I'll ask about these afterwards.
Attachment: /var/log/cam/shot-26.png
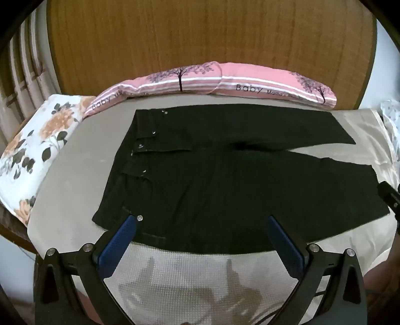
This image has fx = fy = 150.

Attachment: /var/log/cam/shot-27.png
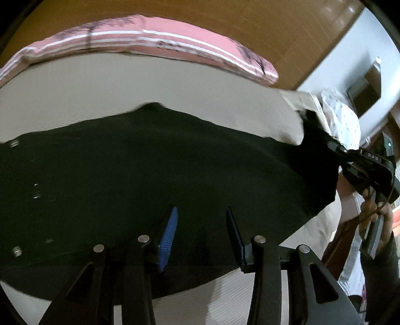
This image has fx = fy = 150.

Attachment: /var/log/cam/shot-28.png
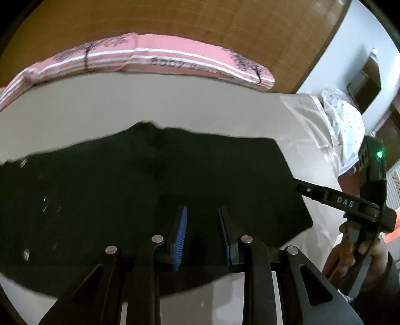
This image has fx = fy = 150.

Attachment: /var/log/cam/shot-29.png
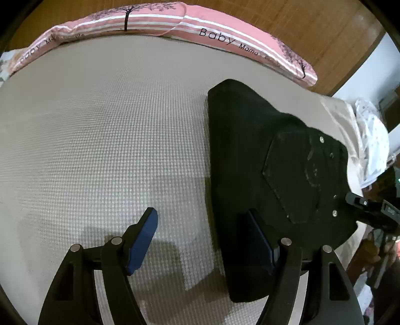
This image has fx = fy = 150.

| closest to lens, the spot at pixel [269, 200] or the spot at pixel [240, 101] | The spot at pixel [269, 200] |
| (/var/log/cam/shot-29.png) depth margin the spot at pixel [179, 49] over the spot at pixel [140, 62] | 0.054 m |
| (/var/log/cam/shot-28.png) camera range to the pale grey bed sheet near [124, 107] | 0.257 m |
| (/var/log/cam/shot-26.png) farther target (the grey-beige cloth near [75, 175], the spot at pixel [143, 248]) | The grey-beige cloth near [75, 175] |
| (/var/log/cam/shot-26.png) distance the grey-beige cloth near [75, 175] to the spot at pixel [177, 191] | 0.266 m |
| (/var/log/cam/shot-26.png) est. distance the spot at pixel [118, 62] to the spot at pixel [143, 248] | 0.799 m |
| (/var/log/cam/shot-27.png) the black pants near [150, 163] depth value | 0.165 m |
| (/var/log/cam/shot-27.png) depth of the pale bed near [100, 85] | 0.204 m |
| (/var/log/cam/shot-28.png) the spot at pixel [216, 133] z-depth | 0.298 m |
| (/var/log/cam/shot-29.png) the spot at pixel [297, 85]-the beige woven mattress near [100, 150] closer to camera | The beige woven mattress near [100, 150] |
